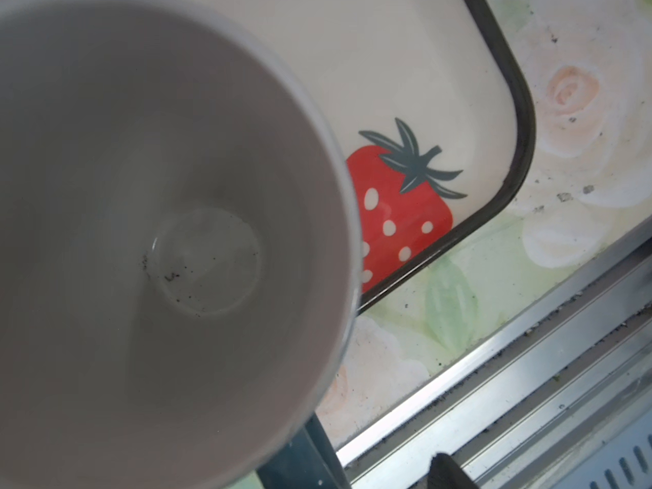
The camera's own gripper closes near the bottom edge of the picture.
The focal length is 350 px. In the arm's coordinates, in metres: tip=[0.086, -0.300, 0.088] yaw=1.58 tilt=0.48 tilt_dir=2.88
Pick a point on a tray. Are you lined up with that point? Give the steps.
Tray: at (519, 118)
Where the gripper would land: (309, 480)
Offset right in the image ≈ 0.110 m
Offset up in the image ≈ 0.123 m
Image right, in the arm's axes = (cos(yaw), sin(yaw)) = (cos(1.58), sin(1.58)) = (-0.009, 1.000)
Image up, in the arm's axes = (-sin(yaw), cos(yaw)) = (-1.000, -0.009)
Move = offset right * image right + offset up * image up = 0.110 * (-0.009, 1.000) + 0.123 * (-1.000, -0.009) = (-0.124, 0.109) m
New position = tip + move = (0.086, -0.300) + (-0.124, 0.109) = (-0.038, -0.191) m
Length of the move = sqrt((-0.124)^2 + 0.109^2) = 0.165 m
Lined up (within 0.02 m)? 0.165 >= 0.02, so no
